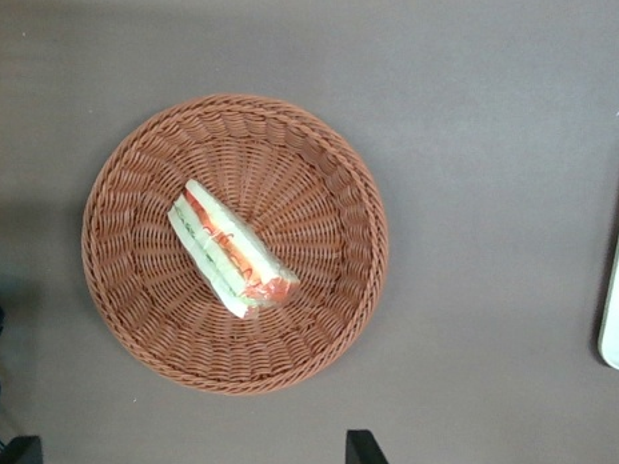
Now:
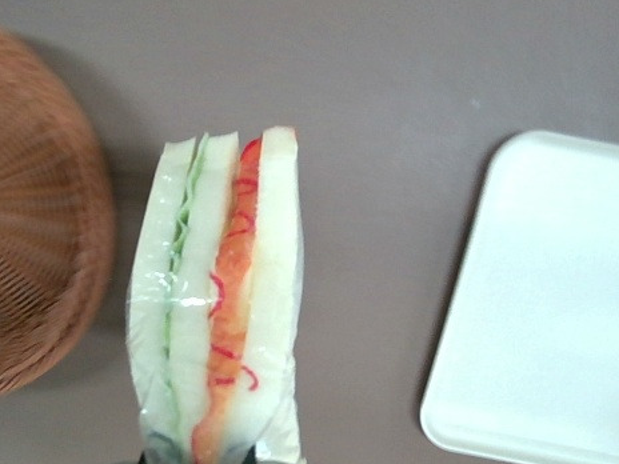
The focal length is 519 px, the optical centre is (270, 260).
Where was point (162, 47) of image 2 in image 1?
[391, 103]
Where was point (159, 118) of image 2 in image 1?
[392, 154]
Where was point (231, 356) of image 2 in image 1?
out of view
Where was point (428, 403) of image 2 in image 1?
[604, 337]
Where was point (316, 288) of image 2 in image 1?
[514, 264]
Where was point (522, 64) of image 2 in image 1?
out of view
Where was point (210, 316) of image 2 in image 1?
out of view
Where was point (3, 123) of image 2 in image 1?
[282, 173]
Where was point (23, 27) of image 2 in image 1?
[286, 101]
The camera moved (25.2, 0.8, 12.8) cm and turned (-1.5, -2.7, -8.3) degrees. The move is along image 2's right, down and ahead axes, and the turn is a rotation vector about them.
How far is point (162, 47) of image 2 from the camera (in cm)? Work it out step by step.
Same point in image 1: (391, 103)
Lens distortion: small
Without the rotation = (391, 103) rotated by (1.5, 2.7, 8.3) degrees = (441, 107)
Parallax in x = 441 - 162 = 279 px
Pixels from centre = 441 - 270 = 171 px
Depth = (focal length * move right - pixels from centre * move ahead) / parallax = (519 * 25.2 - 171 * 12.8) / 279 = (13078.8 - 2188.8) / 279 = 10890 / 279 = 39.0 cm
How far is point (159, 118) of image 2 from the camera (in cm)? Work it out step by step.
Same point in image 1: (392, 154)
Lens distortion: small
Without the rotation = (392, 154) rotated by (1.5, 2.7, 8.3) degrees = (434, 159)
Parallax in x = 434 - 159 = 275 px
Pixels from centre = 434 - 270 = 164 px
Depth = (focal length * move right - pixels from centre * move ahead) / parallax = (519 * 25.2 - 164 * 12.8) / 275 = (13078.8 - 2099.2) / 275 = 10979.6 / 275 = 39.9 cm
